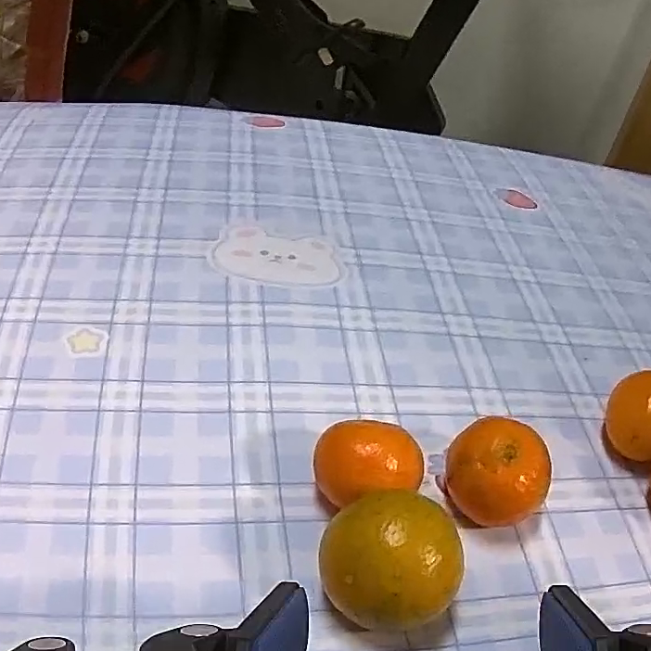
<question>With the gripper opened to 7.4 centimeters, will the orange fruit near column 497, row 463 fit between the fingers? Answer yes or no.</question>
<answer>Yes</answer>
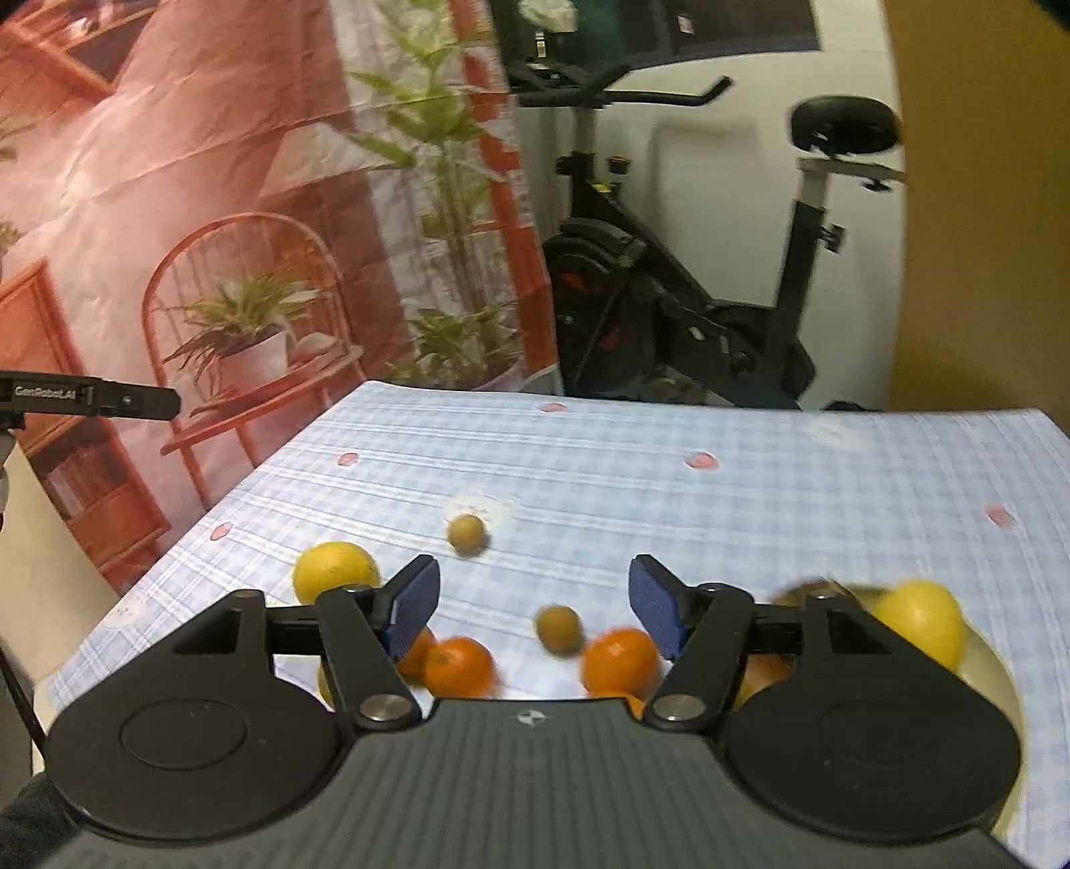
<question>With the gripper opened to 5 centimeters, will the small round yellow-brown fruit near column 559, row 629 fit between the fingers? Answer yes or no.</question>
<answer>Yes</answer>
